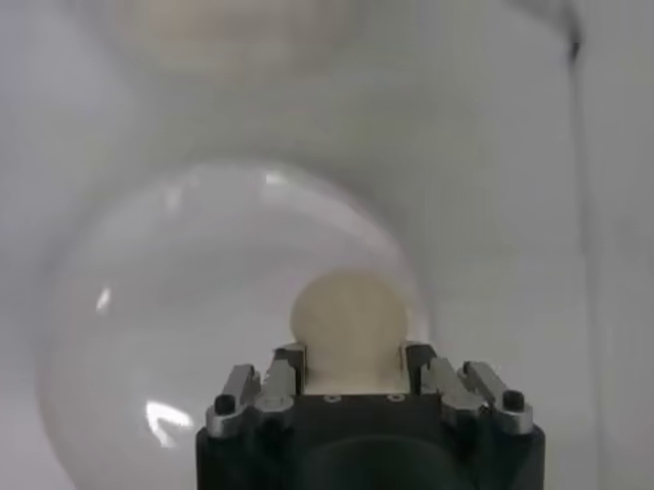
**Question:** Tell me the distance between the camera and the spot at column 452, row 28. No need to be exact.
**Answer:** 422 mm

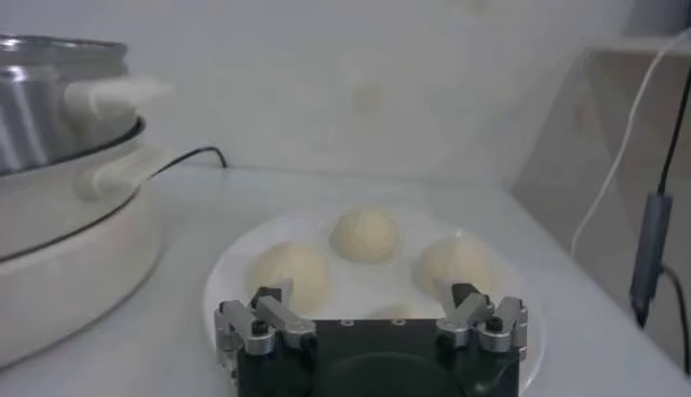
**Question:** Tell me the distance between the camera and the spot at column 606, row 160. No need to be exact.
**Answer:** 658 mm

